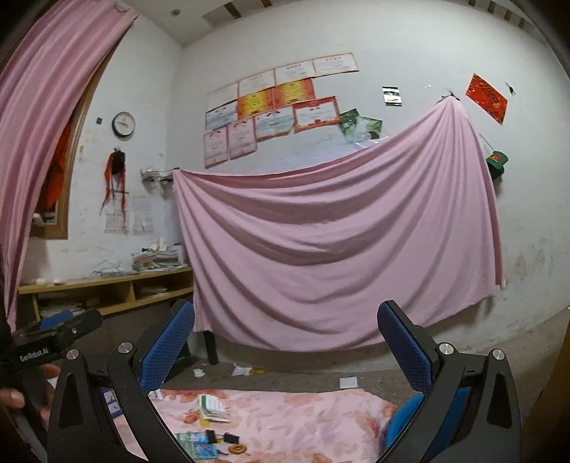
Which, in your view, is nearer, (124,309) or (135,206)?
(124,309)

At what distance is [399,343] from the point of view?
0.253 ft

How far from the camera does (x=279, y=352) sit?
3.879ft

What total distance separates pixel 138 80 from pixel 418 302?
243.3 cm

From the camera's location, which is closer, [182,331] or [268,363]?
[182,331]

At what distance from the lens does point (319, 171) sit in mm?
1060

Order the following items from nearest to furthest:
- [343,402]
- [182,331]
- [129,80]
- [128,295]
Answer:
[182,331], [343,402], [128,295], [129,80]

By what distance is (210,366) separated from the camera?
1.248m

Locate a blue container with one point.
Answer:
(398, 420)

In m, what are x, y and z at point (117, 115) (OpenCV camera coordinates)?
(-1.138, -0.842, 1.010)

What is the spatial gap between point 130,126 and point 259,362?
184.1 centimetres

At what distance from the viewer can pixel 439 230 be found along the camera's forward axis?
33.72 inches

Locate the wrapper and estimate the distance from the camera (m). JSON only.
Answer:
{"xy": [213, 409], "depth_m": 0.295}

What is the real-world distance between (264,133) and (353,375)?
1516 mm

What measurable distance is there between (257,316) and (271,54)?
5.933 feet

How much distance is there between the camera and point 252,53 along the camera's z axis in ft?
4.215

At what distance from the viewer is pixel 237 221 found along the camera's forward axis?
1194mm

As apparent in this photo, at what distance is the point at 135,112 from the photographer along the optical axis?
3.821 feet

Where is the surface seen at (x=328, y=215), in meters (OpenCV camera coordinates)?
(0.225, -0.109, 1.060)
